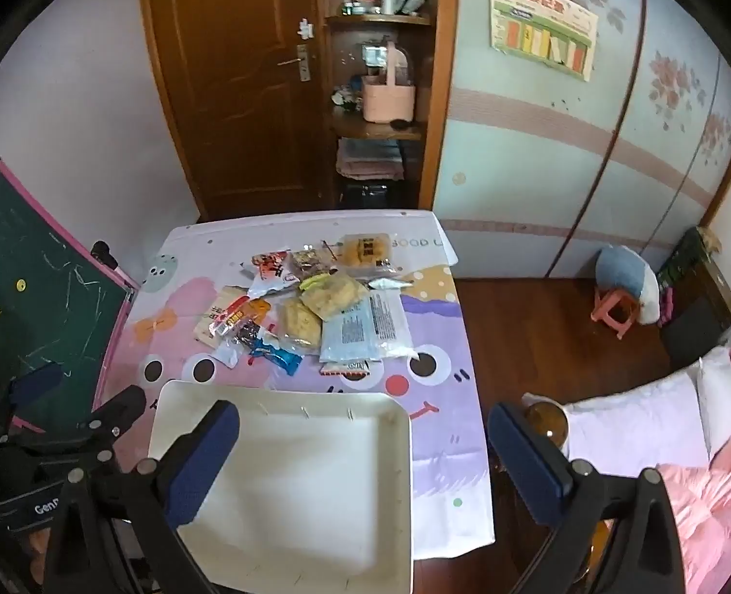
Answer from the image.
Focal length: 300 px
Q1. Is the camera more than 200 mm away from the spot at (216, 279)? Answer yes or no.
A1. yes

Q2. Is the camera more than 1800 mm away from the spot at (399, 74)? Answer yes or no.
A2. no

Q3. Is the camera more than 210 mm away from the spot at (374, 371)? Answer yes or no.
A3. yes

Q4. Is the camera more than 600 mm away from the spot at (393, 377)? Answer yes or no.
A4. no

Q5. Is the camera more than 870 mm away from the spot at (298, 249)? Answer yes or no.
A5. no

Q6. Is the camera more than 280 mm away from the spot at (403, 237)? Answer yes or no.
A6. yes

